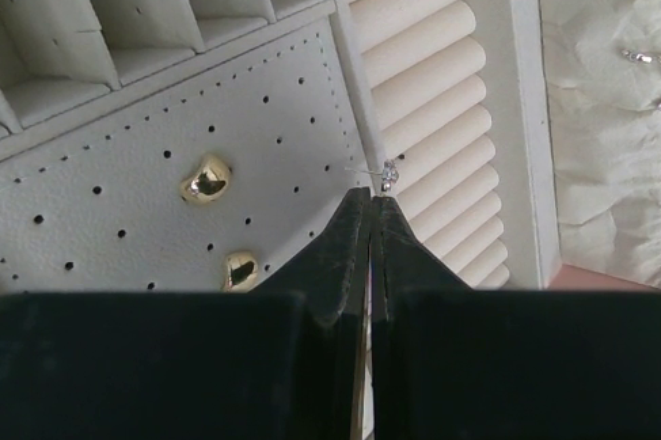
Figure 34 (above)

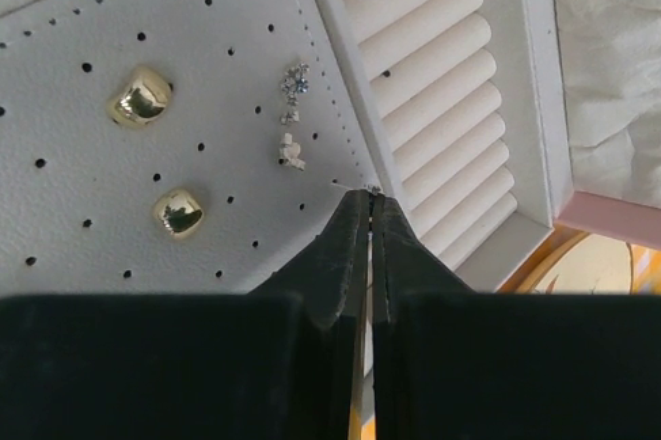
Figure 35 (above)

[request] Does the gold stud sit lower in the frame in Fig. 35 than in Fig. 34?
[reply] no
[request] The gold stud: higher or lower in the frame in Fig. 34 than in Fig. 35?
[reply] lower
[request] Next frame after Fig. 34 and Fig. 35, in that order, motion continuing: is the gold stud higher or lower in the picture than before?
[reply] higher
